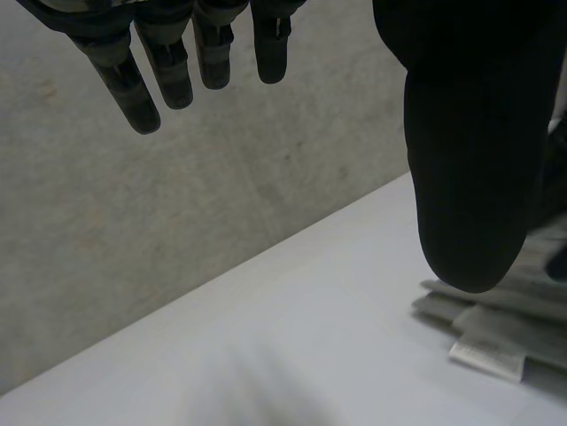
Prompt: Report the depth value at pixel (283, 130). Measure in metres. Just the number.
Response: 0.717

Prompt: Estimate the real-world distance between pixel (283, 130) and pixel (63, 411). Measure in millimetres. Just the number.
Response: 581

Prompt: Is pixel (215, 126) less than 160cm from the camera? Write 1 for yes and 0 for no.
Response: 1

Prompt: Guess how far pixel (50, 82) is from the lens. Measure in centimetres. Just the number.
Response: 55.3

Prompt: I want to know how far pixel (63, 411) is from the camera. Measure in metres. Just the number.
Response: 0.442

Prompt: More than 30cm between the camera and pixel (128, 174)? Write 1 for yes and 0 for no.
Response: 1

